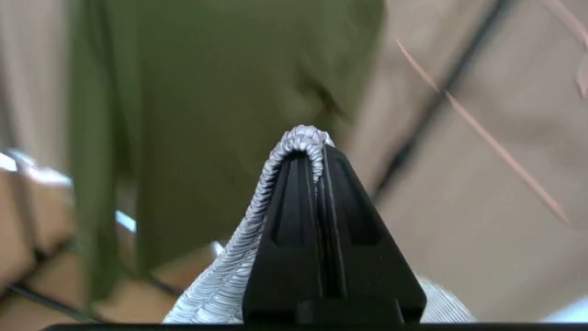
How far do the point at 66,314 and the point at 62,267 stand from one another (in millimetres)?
136

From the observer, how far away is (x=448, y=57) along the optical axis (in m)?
0.58

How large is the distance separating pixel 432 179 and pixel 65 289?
102.3cm

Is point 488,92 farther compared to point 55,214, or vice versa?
point 55,214

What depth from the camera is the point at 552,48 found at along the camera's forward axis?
54.7 centimetres

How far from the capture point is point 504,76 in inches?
23.18

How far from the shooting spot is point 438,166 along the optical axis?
0.74 meters

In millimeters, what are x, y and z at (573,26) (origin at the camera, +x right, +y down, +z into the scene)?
(501, -250, 522)

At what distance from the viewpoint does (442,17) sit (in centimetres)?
53.6

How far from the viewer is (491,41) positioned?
55.4 centimetres

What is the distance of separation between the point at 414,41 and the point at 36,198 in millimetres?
1164

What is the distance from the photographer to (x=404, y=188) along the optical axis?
0.80 meters

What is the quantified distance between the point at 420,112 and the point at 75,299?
1000 millimetres

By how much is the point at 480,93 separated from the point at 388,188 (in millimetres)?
313

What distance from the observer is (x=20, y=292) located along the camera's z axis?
766 mm

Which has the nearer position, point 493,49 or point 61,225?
point 493,49

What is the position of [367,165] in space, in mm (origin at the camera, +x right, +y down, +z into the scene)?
(194, -2, 760)

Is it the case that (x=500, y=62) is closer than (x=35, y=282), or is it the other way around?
(x=500, y=62)

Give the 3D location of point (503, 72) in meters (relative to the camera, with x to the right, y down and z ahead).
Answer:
(0.420, -0.188, 0.585)

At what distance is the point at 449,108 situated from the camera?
0.64 metres

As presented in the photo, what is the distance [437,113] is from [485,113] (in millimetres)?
100
